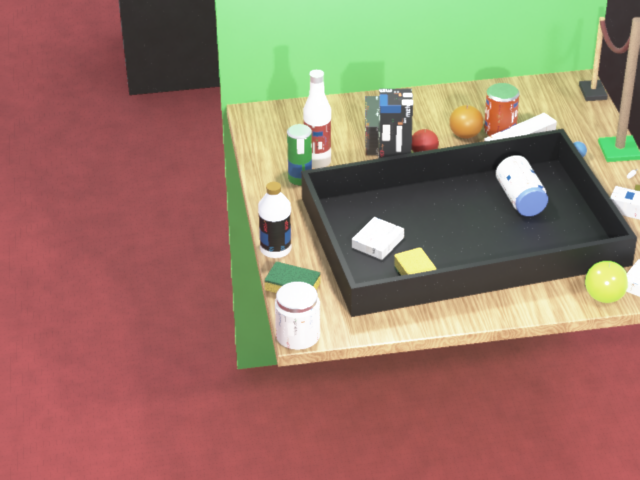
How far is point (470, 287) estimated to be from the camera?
3012mm

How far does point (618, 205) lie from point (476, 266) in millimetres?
420

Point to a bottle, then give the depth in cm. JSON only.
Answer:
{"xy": [318, 120], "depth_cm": 328.5}

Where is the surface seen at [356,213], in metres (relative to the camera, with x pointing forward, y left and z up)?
(3.233, -0.078, 0.057)

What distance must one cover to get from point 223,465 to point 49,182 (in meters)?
1.354

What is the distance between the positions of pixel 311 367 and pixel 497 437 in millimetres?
551

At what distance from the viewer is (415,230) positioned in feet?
10.451

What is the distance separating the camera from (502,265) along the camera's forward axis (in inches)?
118.02

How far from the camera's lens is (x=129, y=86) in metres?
5.133

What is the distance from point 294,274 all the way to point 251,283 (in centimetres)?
89.8

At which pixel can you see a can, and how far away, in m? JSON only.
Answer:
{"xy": [501, 108], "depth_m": 3.389}

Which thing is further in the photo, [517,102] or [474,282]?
[517,102]

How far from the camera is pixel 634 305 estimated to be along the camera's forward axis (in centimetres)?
299.9

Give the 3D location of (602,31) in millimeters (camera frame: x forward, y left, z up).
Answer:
(3449, -646, 477)

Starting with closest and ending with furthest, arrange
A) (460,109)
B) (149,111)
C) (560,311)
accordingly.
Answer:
1. (560,311)
2. (460,109)
3. (149,111)

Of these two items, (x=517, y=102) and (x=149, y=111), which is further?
(x=149, y=111)

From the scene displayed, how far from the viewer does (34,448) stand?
3887mm

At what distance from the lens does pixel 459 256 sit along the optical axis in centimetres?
311.8

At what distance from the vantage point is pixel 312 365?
4.118 m
